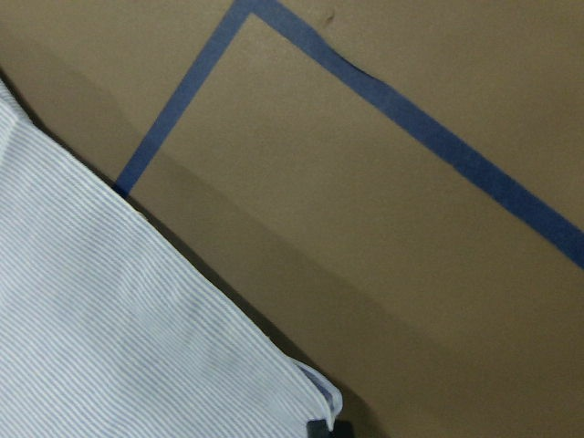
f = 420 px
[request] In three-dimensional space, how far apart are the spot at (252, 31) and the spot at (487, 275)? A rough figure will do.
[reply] 0.14 meters
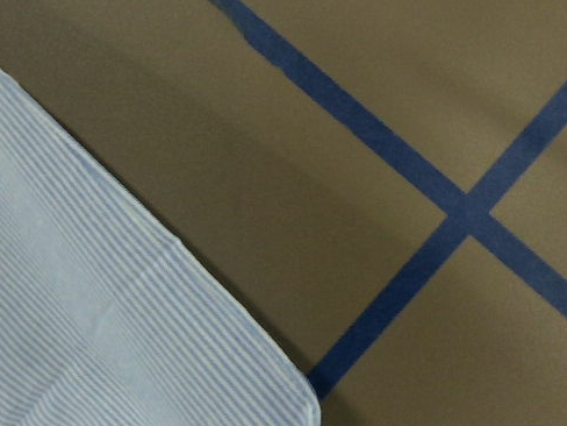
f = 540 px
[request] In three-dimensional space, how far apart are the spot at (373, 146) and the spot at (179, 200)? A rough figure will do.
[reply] 0.07 meters
